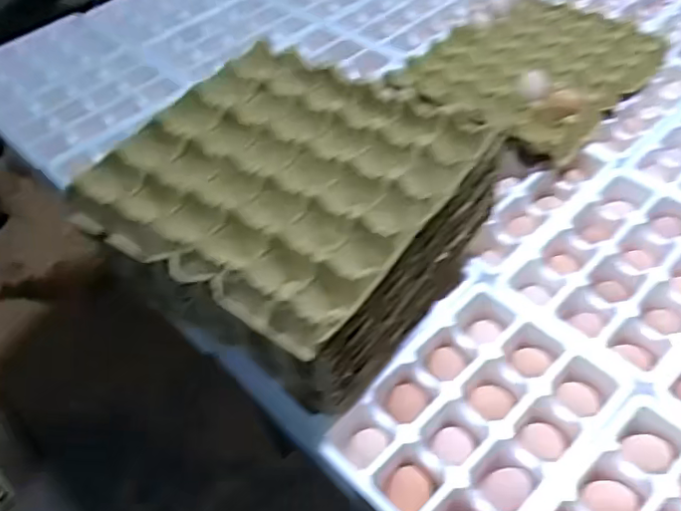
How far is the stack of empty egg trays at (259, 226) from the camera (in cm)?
56.4
